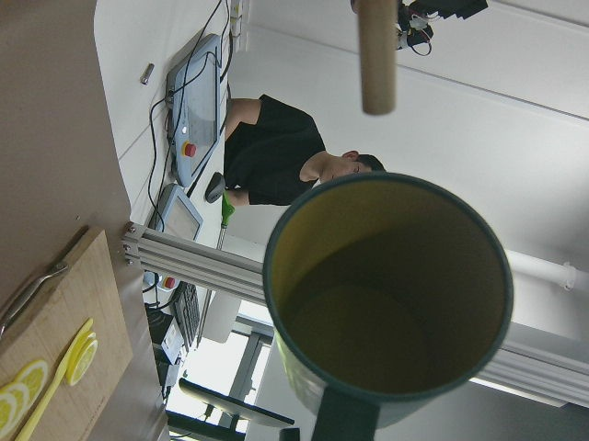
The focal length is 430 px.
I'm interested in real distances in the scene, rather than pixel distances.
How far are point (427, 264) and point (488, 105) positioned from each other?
2.532 meters

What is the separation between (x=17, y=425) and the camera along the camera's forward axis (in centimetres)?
43.9

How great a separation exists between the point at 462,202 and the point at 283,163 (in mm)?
1643

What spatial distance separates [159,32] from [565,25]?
209.4 cm

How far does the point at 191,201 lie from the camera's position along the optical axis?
1.173 metres

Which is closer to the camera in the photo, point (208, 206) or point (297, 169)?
point (208, 206)

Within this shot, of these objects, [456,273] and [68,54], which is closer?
[456,273]

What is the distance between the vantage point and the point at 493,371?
0.579 meters

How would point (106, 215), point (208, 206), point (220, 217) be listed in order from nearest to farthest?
point (106, 215), point (208, 206), point (220, 217)

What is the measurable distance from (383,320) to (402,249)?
0.137 feet

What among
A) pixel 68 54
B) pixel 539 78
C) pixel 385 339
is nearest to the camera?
pixel 385 339

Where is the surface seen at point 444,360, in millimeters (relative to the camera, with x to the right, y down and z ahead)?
(57, 52, 162)

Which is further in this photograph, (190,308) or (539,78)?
(539,78)

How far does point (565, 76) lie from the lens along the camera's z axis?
2.184m

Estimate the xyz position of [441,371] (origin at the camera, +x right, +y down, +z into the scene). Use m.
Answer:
(0.056, 0.057, 0.163)

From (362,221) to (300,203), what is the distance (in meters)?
0.032

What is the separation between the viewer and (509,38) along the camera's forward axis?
2.130m

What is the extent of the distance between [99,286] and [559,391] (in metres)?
0.622

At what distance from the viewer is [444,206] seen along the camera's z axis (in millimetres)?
138

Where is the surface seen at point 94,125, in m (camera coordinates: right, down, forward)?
(-0.209, -0.102, 0.445)

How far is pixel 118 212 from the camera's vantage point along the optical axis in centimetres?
55.2

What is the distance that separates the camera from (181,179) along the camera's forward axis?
98.4 centimetres

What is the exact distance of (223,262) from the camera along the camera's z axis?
0.580 m
